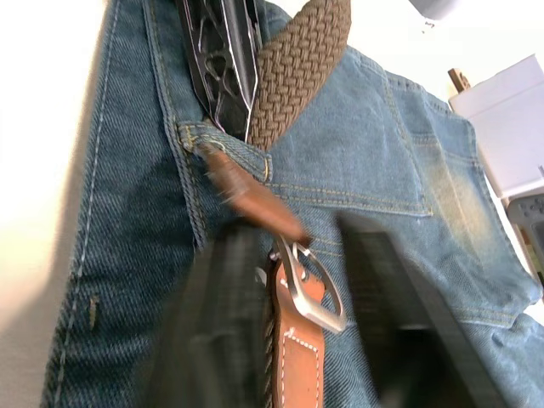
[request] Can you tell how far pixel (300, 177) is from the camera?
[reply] 178 mm
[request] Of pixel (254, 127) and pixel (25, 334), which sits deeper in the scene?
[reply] pixel (254, 127)
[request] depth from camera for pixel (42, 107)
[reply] 109 mm
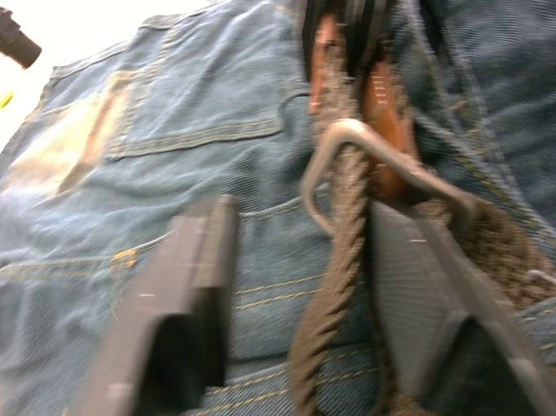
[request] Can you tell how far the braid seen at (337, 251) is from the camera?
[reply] 85 mm
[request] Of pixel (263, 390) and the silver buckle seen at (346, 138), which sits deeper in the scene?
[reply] pixel (263, 390)
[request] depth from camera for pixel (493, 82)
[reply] 131 mm
